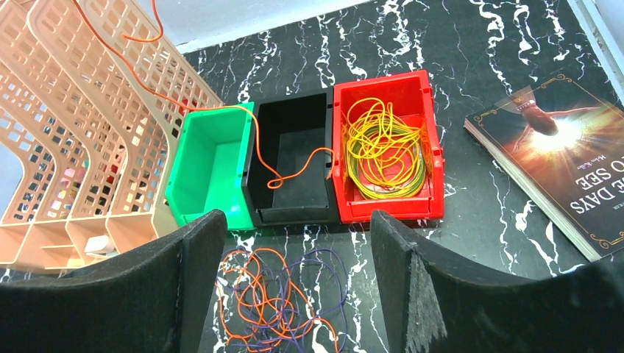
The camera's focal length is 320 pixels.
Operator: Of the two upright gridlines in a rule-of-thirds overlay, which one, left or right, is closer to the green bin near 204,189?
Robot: Left
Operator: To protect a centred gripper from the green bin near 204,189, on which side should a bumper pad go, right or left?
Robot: Left
